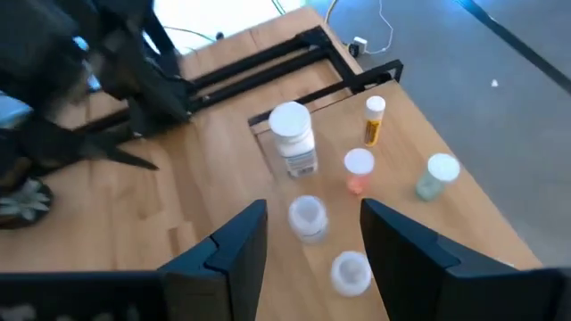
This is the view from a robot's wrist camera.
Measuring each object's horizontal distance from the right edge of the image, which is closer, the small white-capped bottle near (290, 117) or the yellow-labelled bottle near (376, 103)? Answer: the yellow-labelled bottle
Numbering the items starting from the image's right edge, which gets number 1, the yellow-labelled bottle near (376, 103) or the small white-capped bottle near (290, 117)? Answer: the yellow-labelled bottle
